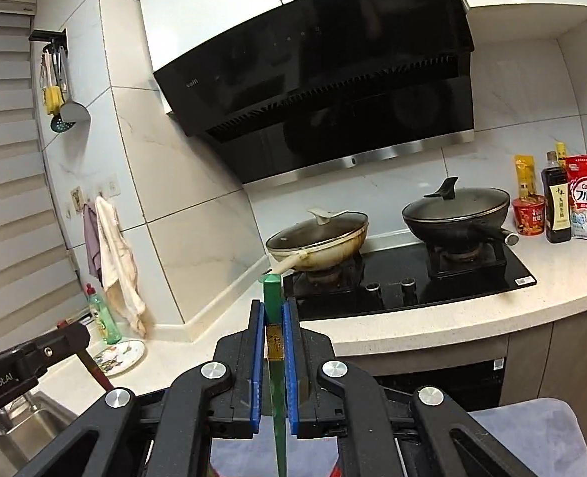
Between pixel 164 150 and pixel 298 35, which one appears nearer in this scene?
pixel 298 35

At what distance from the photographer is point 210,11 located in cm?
69.4

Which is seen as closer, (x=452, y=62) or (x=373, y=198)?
(x=452, y=62)

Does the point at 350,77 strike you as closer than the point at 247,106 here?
Yes

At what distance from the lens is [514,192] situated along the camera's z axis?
0.938 metres

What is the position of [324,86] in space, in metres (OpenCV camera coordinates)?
(0.093, -0.429, 0.799)

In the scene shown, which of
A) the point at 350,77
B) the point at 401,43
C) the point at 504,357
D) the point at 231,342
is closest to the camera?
the point at 231,342

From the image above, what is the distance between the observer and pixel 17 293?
69.6cm

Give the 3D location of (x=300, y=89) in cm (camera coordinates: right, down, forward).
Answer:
(2.4, -41.0, 78.0)

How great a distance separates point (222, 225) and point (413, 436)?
1.062 meters

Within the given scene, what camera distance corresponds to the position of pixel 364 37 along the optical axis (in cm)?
64.5

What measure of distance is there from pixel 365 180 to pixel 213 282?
2.140ft

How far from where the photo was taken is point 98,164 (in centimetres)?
75.4

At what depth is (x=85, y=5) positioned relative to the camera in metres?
0.607

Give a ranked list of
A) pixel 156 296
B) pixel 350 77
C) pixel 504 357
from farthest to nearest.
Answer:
1. pixel 156 296
2. pixel 350 77
3. pixel 504 357

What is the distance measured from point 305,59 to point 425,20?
337 millimetres

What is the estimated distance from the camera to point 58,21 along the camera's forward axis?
2.158 ft

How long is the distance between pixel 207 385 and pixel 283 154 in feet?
3.466

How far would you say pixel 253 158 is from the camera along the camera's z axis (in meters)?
1.101

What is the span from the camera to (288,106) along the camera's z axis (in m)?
0.893

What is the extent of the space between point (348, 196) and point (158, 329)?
32.19 inches

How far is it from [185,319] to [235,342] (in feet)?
2.647

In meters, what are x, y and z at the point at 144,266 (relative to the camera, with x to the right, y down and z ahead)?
(-0.420, 0.081, 0.798)
